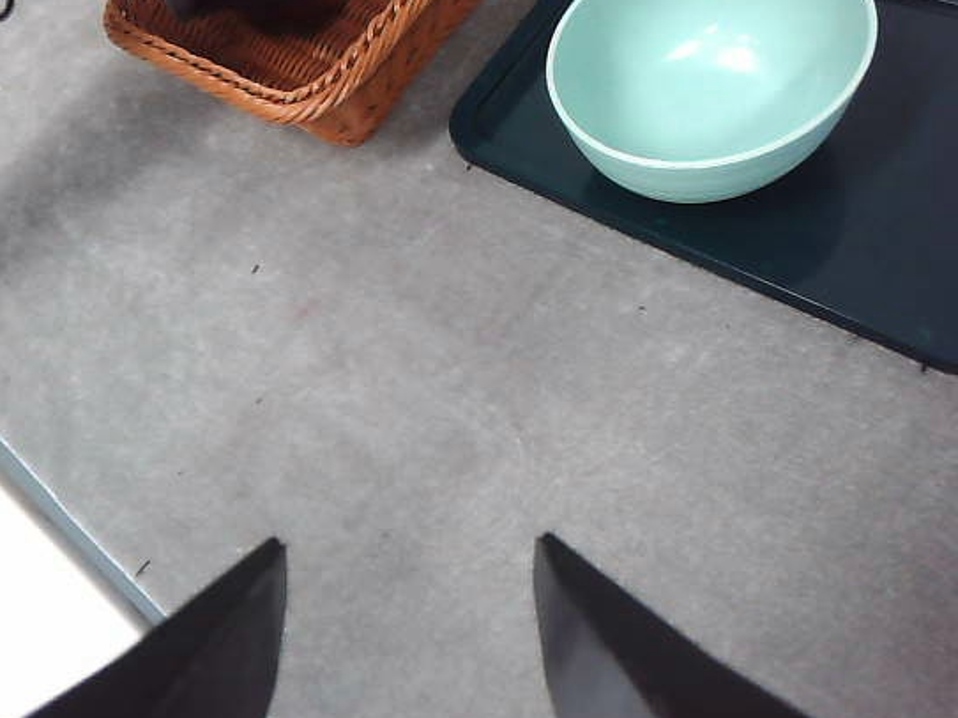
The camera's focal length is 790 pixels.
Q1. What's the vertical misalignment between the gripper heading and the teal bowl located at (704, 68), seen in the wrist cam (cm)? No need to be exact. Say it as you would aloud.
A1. seven centimetres up

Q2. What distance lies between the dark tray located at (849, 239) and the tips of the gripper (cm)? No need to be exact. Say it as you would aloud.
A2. twenty-seven centimetres

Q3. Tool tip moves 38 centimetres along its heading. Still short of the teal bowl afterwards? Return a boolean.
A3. false

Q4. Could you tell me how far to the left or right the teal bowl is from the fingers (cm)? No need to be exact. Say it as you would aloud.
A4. fourteen centimetres to the right

